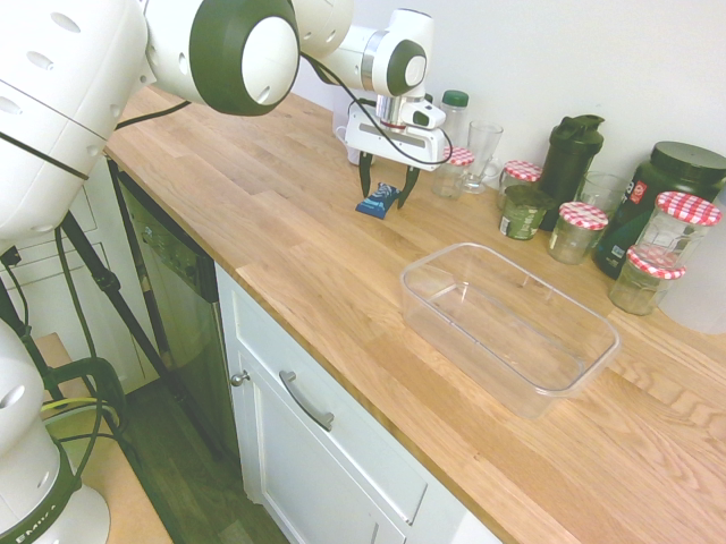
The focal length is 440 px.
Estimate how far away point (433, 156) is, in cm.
81.2
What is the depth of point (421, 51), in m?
0.692
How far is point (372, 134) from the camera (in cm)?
85.6
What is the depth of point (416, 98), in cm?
78.4
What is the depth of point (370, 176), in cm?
92.2
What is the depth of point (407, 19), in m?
0.703
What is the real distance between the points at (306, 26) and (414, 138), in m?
0.393
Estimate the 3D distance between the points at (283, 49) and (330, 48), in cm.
18.8
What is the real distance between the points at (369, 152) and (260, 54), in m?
0.558
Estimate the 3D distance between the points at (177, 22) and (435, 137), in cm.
53.6
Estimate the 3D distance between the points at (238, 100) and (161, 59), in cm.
6.9
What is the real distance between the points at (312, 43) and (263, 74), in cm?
17.5
